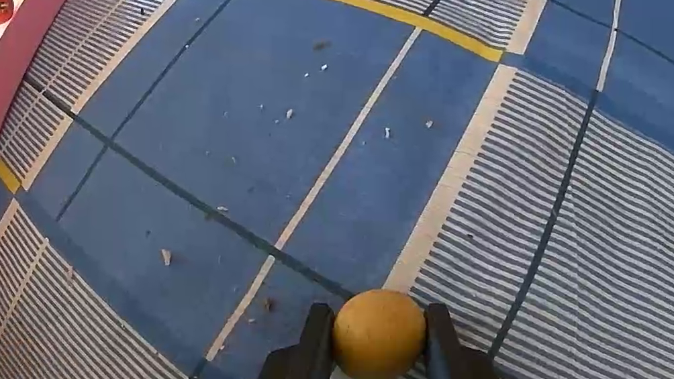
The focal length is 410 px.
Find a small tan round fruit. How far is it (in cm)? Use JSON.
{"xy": [380, 335], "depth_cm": 10.3}
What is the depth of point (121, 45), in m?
0.171
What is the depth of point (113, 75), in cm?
16.4
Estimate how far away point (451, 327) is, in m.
0.105
